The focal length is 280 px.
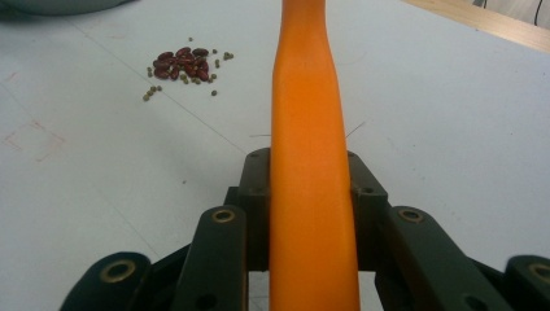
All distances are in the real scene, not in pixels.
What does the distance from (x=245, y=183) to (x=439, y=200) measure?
18.0 cm

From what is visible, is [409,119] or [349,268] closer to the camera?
[349,268]

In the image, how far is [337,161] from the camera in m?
0.084

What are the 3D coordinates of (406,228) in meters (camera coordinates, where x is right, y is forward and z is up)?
(0.032, 0.067, -0.017)

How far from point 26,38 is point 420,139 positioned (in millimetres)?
407

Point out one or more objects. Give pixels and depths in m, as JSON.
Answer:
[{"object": "beans", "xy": [182, 62], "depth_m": 0.274}, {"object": "handle", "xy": [308, 130], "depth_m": 0.089}]

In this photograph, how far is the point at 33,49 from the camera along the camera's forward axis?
286 mm

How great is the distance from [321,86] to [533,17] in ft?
6.363

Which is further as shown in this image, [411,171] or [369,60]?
[369,60]

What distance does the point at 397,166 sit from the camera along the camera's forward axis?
0.724 feet

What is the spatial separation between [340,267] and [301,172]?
0.028 m

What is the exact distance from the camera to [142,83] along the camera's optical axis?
26.3cm

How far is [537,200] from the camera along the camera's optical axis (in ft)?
0.681

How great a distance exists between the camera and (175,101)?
0.253 metres

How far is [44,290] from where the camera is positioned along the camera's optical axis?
0.166m

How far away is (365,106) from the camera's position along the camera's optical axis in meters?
0.255

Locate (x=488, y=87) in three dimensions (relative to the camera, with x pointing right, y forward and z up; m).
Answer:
(0.210, 0.273, 0.067)

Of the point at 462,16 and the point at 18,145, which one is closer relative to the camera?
the point at 18,145
